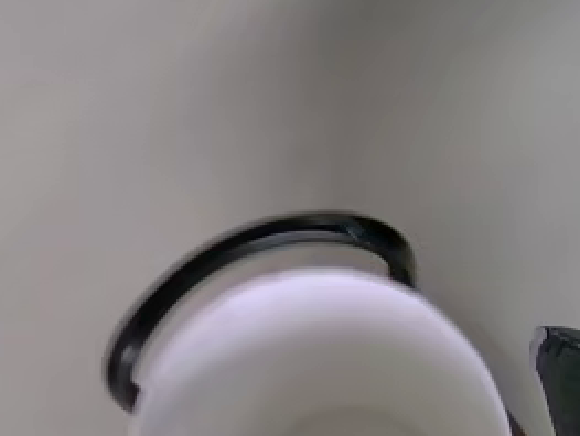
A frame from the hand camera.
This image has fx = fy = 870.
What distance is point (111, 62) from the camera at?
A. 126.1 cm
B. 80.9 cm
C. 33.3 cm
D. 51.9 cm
C
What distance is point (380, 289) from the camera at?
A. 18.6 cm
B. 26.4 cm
A
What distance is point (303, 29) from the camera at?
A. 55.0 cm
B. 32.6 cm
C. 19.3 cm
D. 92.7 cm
B
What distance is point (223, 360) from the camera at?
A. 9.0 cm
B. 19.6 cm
B
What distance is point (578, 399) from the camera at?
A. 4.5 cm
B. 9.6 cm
B
